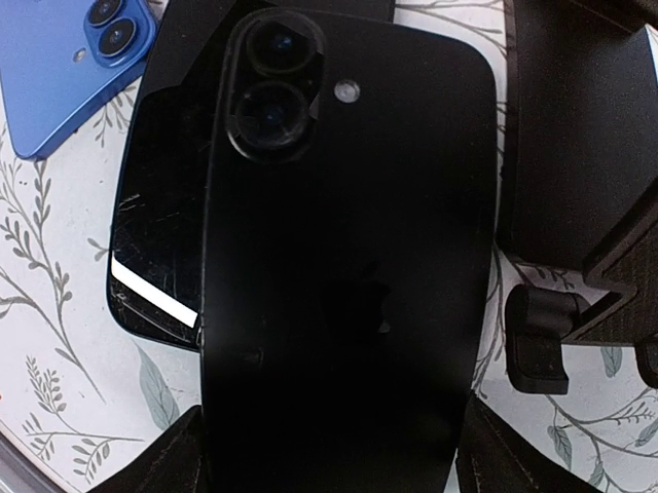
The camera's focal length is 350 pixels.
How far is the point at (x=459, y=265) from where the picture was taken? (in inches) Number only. 3.2
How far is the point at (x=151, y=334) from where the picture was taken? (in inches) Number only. 3.5
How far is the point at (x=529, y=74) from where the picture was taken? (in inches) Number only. 3.4
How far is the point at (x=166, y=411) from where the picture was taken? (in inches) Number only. 3.7
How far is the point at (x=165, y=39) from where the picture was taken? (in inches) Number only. 3.4
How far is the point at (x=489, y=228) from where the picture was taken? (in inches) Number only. 3.2
